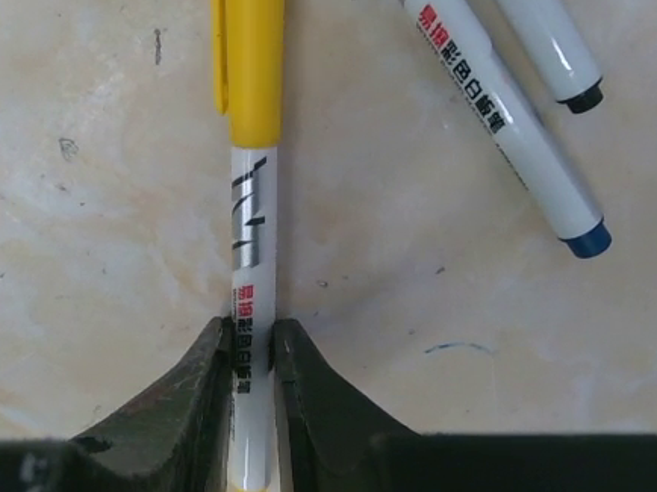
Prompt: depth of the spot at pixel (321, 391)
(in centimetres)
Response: The camera is 9.5cm from the spot at pixel (321, 391).

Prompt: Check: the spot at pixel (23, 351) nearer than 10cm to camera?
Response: No.

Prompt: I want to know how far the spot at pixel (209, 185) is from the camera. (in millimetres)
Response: The spot at pixel (209, 185) sits about 136mm away.

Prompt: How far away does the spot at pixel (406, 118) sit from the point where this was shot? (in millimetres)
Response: 134mm.

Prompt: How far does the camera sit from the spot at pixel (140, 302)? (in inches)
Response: Its depth is about 5.7in.

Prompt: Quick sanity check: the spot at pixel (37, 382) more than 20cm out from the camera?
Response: No.

